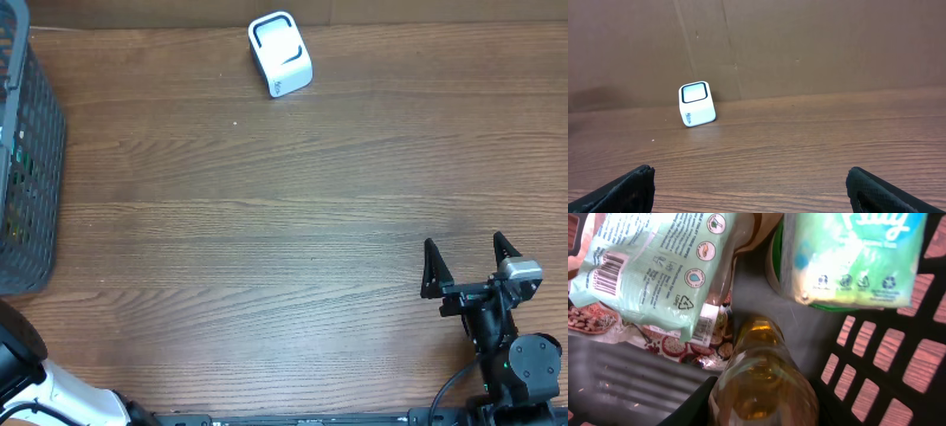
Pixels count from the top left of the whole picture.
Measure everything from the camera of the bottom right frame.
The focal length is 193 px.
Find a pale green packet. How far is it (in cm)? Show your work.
Location: (656, 266)
Edges: (593, 238), (712, 277)
Apparent span = √((712 - 593)² + (277 - 238)²) = 125 px
True span ≈ 7.6 cm
Distance from the camera = focal length · true span / apparent span = 193 · 7.6 / 125 = 11.7 cm
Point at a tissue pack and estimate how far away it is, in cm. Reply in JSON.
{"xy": [851, 253], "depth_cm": 6.9}
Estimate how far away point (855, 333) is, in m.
0.151
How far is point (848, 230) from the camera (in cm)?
6.7
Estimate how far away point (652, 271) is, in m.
0.118
